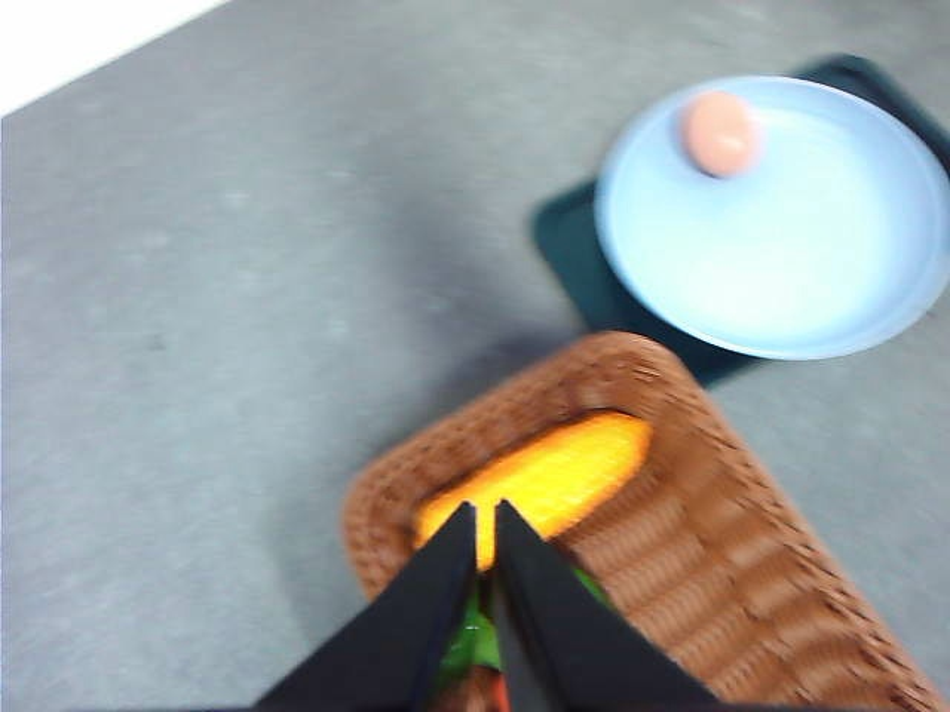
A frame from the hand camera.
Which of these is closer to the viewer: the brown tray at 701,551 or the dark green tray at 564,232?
the brown tray

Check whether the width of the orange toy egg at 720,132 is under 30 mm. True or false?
false

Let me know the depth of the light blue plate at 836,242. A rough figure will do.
437 mm

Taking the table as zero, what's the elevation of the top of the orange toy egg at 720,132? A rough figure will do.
44 mm

